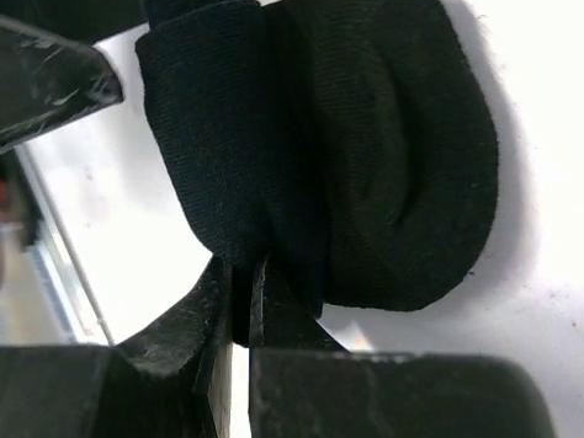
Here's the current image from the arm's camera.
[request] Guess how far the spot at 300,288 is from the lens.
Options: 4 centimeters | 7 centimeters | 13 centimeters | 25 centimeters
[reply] 13 centimeters
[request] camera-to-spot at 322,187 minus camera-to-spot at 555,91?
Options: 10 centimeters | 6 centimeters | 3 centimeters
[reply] 3 centimeters
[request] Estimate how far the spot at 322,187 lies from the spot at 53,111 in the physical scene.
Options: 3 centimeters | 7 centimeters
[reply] 7 centimeters
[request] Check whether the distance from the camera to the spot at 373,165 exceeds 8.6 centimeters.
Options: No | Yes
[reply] Yes
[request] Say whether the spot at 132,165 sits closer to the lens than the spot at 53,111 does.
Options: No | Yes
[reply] No
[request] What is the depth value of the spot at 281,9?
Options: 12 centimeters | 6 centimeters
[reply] 12 centimeters
